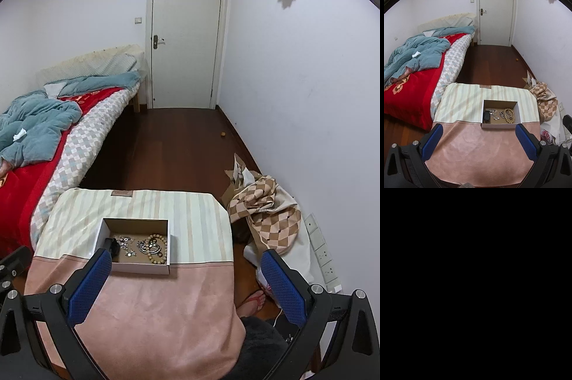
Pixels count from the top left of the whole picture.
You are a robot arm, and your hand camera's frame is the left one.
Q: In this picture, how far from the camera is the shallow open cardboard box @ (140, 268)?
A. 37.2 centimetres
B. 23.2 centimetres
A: A.
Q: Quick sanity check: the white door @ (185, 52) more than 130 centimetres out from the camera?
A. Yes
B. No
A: A.
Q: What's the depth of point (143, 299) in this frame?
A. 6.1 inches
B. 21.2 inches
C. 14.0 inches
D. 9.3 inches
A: C.
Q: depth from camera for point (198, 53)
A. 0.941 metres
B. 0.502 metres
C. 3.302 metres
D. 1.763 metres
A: D.
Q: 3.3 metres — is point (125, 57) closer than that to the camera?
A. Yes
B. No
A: A.
